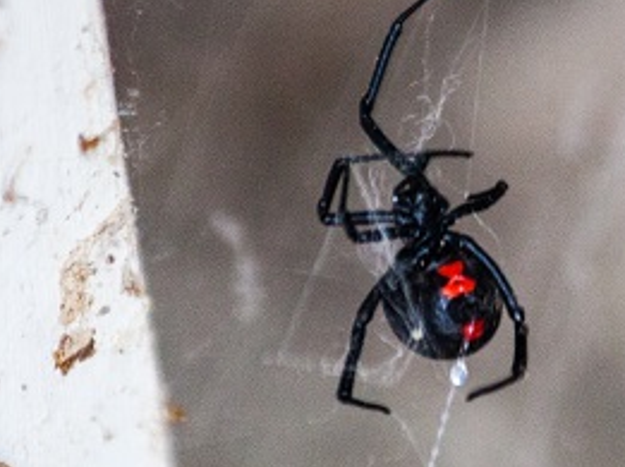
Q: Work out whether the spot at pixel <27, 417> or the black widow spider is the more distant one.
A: black widow spider
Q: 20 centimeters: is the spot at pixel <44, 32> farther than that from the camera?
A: no
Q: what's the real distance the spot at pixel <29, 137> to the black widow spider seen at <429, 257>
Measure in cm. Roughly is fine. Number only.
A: 4
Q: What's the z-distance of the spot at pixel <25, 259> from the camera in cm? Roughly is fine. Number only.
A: 9
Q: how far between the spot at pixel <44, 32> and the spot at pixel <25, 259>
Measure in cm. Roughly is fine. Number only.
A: 1
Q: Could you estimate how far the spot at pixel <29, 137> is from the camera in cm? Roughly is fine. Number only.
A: 9
